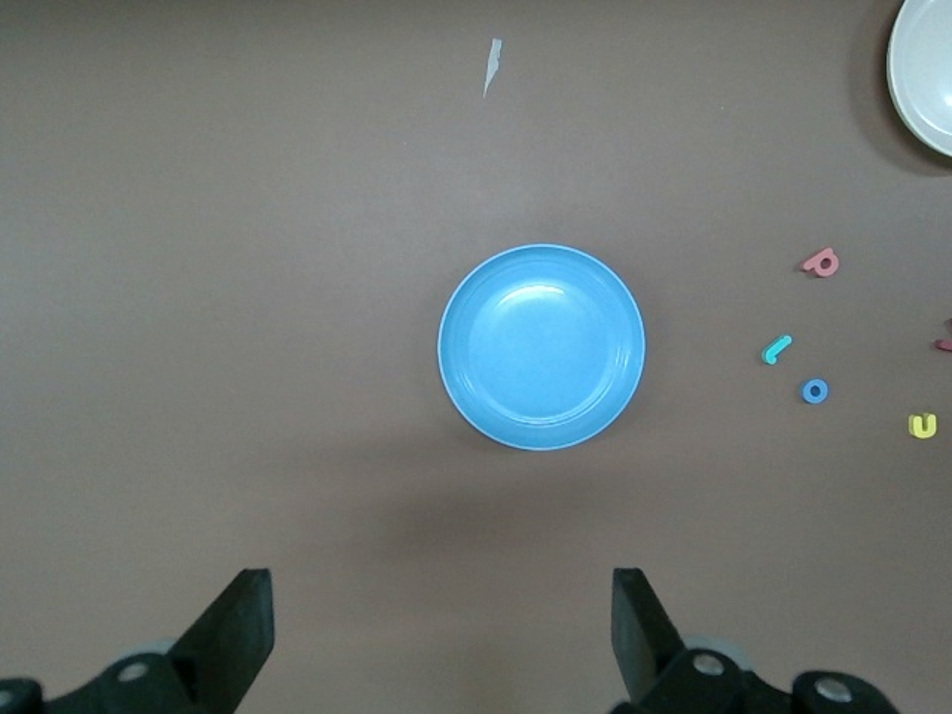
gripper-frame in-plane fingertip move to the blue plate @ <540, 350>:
0.069m right; 0.039m up.
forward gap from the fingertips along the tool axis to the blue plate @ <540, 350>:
0.409m.
